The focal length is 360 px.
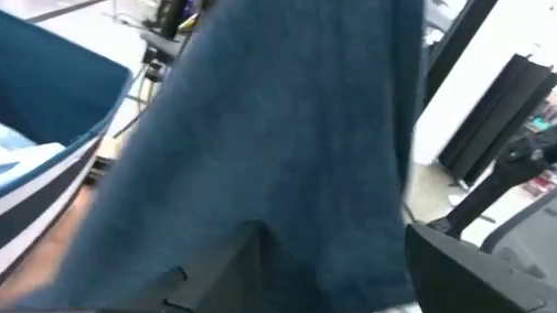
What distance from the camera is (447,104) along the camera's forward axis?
163.34 inches

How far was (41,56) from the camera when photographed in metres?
0.54

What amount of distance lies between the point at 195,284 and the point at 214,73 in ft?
0.20

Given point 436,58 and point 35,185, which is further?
point 436,58

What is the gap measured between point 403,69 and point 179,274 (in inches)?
3.00

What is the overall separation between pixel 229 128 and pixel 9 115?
0.60 meters

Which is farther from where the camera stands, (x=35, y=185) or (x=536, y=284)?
(x=35, y=185)

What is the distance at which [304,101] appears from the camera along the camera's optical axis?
0.10 metres

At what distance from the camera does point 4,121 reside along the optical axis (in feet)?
1.84

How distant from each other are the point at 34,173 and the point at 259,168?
29.0 centimetres

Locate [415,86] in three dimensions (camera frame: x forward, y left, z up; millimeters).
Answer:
(98, -38, 19)

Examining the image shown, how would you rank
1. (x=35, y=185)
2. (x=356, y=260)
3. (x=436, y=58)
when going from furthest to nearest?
(x=436, y=58) > (x=35, y=185) > (x=356, y=260)

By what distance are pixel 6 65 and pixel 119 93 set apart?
6.24 inches

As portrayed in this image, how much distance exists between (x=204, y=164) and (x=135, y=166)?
22 millimetres

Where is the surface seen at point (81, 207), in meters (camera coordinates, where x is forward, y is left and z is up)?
(0.623, 0.335, -0.088)

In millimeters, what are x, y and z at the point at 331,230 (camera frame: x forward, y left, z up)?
(110, -17, -23)

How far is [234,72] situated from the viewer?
0.10 meters

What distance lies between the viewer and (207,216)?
0.11 metres

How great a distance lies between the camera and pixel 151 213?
0.377ft

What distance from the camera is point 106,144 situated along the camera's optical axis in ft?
2.62

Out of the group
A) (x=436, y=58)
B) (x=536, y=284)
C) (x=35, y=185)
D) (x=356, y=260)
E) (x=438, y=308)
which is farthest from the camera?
(x=436, y=58)

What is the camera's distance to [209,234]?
110 millimetres

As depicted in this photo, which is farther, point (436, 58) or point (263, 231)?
point (436, 58)
